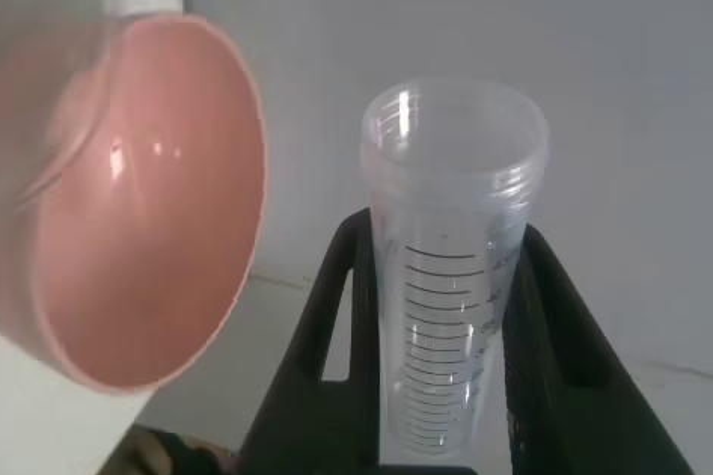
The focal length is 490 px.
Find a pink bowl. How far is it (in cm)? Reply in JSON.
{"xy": [100, 273], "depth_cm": 22.7}
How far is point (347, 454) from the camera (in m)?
0.067
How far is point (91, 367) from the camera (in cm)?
18.3
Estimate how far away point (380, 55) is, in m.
0.281
